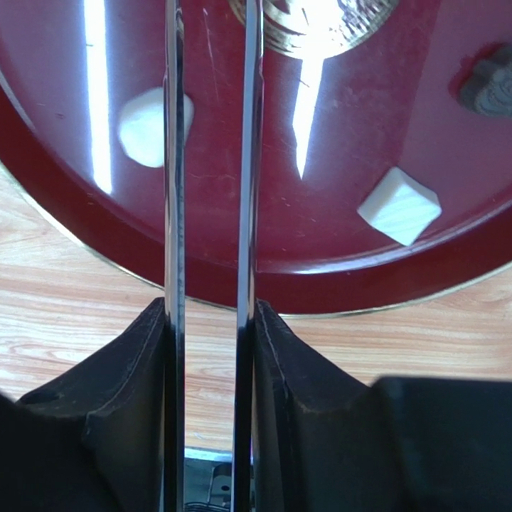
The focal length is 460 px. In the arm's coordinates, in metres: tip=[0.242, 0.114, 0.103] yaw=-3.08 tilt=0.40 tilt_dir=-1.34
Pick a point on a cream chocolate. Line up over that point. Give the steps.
Cream chocolate: at (146, 129)
Where the gripper would land: (220, 206)
Error right in the picture ≈ -0.029 m
Error up in the picture ≈ 0.042 m
Picture right, in the arm's axes = (cos(yaw), sin(yaw)) = (cos(-3.08), sin(-3.08)) = (-0.998, -0.062)
Picture up, in the arm's axes = (-sin(yaw), cos(yaw)) = (0.062, -0.998)
Move = error right · picture right + error up · picture up = -0.029 · (-0.998, -0.062) + 0.042 · (0.062, -0.998) = (0.032, -0.040) m
Target = tip + move = (0.242, 0.114) + (0.032, -0.040) = (0.274, 0.074) m
Length of the move = √(0.032² + (-0.040)²) = 0.051 m
Already lined up (within 0.02 m)? 0.051 ≥ 0.02, so no
